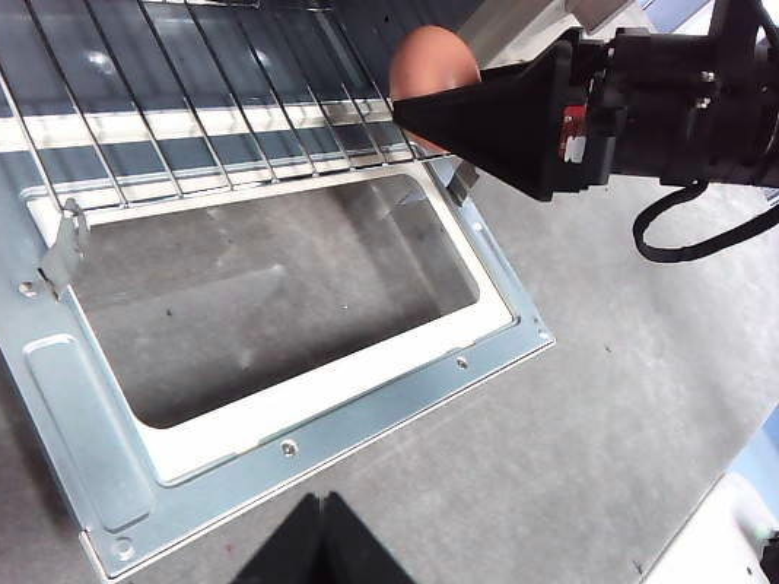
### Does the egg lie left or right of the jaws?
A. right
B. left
A. right

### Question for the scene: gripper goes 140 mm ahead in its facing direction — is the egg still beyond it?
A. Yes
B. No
A. Yes

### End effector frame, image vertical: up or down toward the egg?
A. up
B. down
A. up

